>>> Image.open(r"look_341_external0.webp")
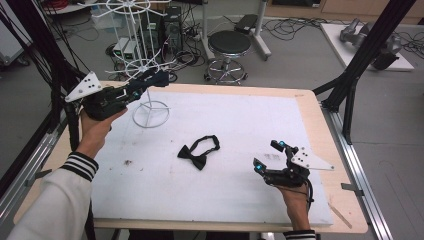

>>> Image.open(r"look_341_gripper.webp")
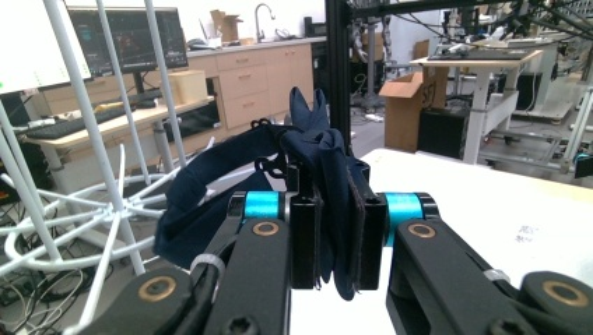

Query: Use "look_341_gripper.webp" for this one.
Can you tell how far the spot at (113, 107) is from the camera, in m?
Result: 1.46 m
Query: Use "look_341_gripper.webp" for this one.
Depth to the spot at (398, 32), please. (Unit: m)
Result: 4.66 m
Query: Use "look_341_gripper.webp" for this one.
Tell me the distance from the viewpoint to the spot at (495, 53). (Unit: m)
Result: 1.92 m
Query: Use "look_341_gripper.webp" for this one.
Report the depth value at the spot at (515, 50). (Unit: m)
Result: 1.89 m
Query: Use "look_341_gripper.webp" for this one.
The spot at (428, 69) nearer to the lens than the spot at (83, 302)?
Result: No
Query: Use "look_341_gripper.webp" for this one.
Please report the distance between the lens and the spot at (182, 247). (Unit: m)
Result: 0.13 m
